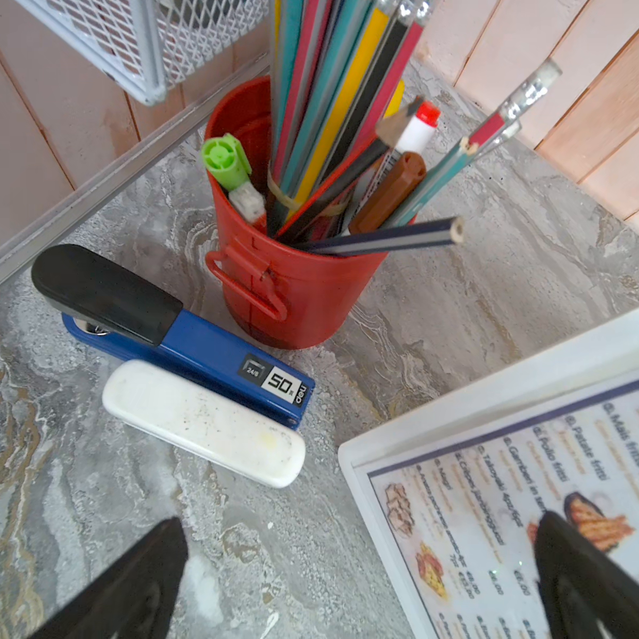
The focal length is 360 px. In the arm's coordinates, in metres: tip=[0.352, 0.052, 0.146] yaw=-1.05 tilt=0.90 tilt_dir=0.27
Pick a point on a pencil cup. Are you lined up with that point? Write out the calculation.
Pencil cup: at (293, 298)
Where the gripper would land if lowered straight down: (293, 504)
Gap right in the image ≈ -0.015 m
Gap up in the image ≈ 0.090 m
Image right, in the arm's axes = (cos(yaw), sin(yaw)) = (cos(-1.05), sin(-1.05)) = (0.498, -0.867)
Image up, in the arm's axes = (-sin(yaw), cos(yaw)) = (0.867, 0.498)
Move = gap right * image right + gap up * image up = -0.015 * (0.498, -0.867) + 0.090 * (0.867, 0.498) = (0.071, 0.058) m
Goal = tip + move = (0.352, 0.052) + (0.071, 0.058) = (0.423, 0.110) m
Distance to move = sqrt(0.071^2 + 0.058^2) = 0.092 m
Lined up (within 0.02 m)? 0.092 >= 0.02, so no
